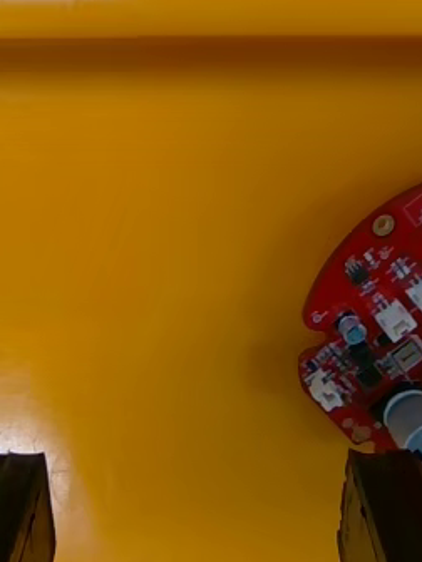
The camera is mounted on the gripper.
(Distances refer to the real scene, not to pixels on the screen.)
Question: Measure the straight-line distance from the point at (x=52, y=67) to the point at (x=198, y=363).
Answer: 3.8 inches.

Question: From the viewpoint of this shot, is the point at (x=198, y=363) under 4.7 inches away?
Answer: No.

Question: is the point at (x=52, y=67) further away than 12 inches from cam
Answer: No.

Question: How far is the point at (x=359, y=275) from me, looking through this camera?
Answer: 7.1 inches.

Question: What's the camera's distance to the point at (x=268, y=106)?
Answer: 6.8 inches.

Question: Tell me how far into the scene the point at (x=77, y=231) sits, measured from the camera.
Answer: 7.2 inches.

Question: If I drew a straight line from the point at (x=359, y=275) to the point at (x=77, y=231), how long would it be?
Answer: 3.1 inches.

